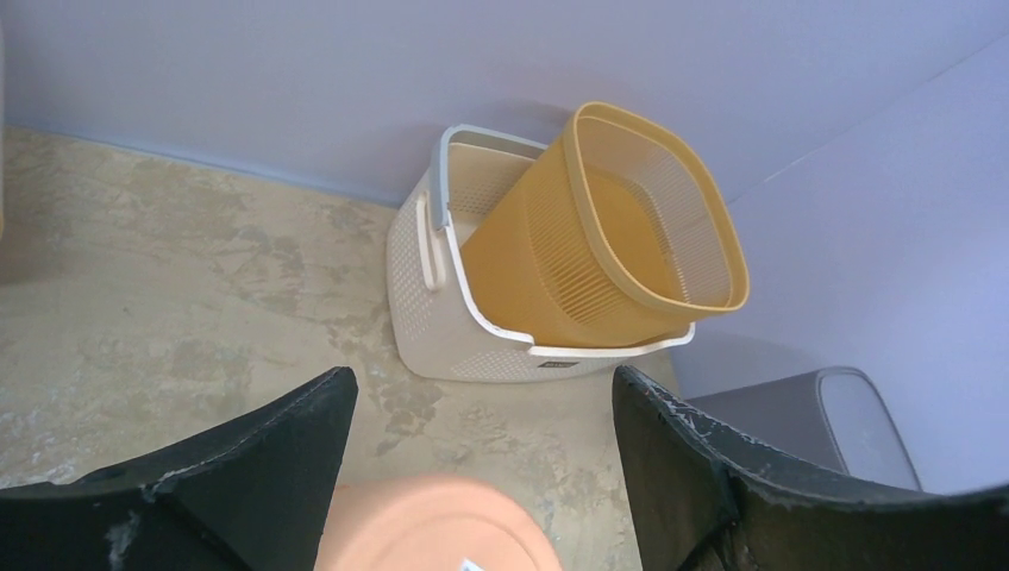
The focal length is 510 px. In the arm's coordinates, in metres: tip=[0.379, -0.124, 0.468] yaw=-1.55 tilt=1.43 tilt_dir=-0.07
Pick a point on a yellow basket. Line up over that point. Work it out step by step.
Yellow basket: at (603, 262)
Where the gripper would land: (223, 533)
Gap right in the image ~ 0.214 m
Gap up in the image ~ 0.214 m
Image right, in the arm's axes = (cos(yaw), sin(yaw)) = (cos(-1.55), sin(-1.55)) = (0.021, -1.000)
Image up, in the arm's axes = (-sin(yaw), cos(yaw)) = (1.000, 0.021)
Move = gap right * image right + gap up * image up = 0.214 * (0.021, -1.000) + 0.214 * (1.000, 0.021) = (0.218, -0.210) m
Goal = tip + move = (0.379, -0.124) + (0.218, -0.210) = (0.597, -0.334) m
Length of the move = sqrt(0.218**2 + (-0.210)**2) = 0.303 m
Lined up already (within 0.02 m)? 0.303 >= 0.02, so no
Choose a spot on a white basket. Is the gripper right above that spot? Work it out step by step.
White basket: at (457, 347)
Where the gripper would land: (223, 533)
Gap right in the image ~ 0.163 m
Gap up in the image ~ 0.184 m
Image right, in the arm's axes = (cos(yaw), sin(yaw)) = (cos(-1.55), sin(-1.55)) = (0.021, -1.000)
Image up, in the arm's axes = (-sin(yaw), cos(yaw)) = (1.000, 0.021)
Move = gap right * image right + gap up * image up = 0.163 * (0.021, -1.000) + 0.184 * (1.000, 0.021) = (0.187, -0.159) m
Goal = tip + move = (0.379, -0.124) + (0.187, -0.159) = (0.566, -0.283) m
Length of the move = sqrt(0.187**2 + (-0.159)**2) = 0.245 m
Lined up (within 0.02 m)? 0.245 >= 0.02, so no
